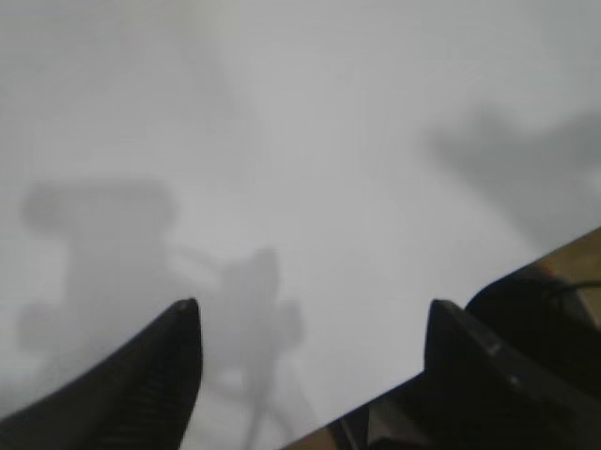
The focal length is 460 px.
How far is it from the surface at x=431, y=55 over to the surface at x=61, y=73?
Approximately 0.219 m

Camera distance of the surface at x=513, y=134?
Approximately 0.268 m

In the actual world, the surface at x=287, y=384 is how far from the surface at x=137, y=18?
Approximately 0.230 m

